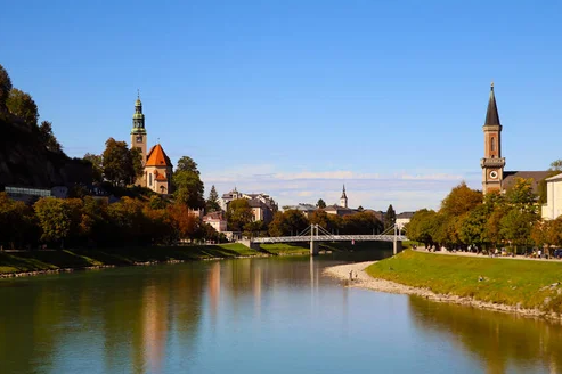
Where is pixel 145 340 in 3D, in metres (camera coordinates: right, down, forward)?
(-7.62, 8.62, 44.99)

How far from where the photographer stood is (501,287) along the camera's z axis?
59292mm

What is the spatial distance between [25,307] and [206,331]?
55.8 feet

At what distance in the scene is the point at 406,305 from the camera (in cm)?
6152

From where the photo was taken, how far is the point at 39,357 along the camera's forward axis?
1583 inches

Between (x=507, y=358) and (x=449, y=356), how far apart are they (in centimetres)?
288

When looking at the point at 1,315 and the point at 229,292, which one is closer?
the point at 1,315

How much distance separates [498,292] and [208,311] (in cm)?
2136

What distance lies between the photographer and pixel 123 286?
7448cm

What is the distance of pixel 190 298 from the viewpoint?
66.1 m

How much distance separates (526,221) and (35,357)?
52079mm

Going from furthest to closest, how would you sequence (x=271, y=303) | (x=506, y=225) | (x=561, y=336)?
1. (x=506, y=225)
2. (x=271, y=303)
3. (x=561, y=336)

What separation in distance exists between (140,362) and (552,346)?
829 inches

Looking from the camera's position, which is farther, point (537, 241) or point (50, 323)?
point (537, 241)

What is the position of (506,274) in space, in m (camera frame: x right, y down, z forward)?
(17.57, 6.79, 61.90)

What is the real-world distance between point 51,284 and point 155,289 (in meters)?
10.5

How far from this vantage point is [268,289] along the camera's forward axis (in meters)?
76.5

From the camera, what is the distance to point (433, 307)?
58.9 metres

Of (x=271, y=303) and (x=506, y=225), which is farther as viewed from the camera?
(x=506, y=225)

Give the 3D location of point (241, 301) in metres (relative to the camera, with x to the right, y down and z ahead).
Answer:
(-3.22, 9.26, 64.62)

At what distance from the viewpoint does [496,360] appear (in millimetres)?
39002

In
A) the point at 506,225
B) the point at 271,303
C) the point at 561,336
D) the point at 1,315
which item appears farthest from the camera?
the point at 506,225

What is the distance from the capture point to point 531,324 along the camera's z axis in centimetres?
4800
